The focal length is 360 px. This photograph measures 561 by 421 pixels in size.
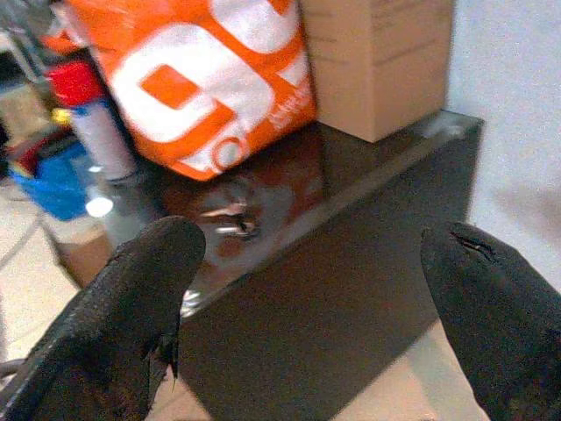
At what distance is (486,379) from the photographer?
0.234 ft

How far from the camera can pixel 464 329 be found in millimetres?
78

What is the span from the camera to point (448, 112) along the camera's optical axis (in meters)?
0.586

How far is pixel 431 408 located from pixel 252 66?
0.784 meters

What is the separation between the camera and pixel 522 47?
474mm

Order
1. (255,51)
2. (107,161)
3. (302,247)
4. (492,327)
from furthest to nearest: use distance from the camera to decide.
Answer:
(107,161) → (255,51) → (302,247) → (492,327)

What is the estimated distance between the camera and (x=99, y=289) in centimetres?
6.5

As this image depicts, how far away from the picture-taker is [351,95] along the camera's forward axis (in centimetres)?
54.1

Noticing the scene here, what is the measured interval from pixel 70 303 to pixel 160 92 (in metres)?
0.460

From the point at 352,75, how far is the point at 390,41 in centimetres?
6.8

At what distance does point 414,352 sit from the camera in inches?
33.58

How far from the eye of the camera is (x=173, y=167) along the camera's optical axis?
21.64 inches

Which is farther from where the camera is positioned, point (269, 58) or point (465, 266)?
point (269, 58)

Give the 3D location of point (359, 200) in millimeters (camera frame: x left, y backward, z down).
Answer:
(-100, -458, -13)

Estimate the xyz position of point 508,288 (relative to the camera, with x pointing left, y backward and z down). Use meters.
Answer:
(-0.044, -0.068, 0.015)

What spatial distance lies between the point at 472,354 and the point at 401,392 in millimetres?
855

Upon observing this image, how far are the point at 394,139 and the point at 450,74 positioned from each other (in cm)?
14.9

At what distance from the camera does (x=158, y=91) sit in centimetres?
47.0

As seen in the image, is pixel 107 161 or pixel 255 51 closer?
pixel 255 51

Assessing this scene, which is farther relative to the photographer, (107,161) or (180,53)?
(107,161)

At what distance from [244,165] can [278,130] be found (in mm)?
81

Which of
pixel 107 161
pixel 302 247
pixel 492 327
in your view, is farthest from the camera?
pixel 107 161

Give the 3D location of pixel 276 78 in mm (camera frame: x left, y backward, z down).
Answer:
(8, -535, -200)
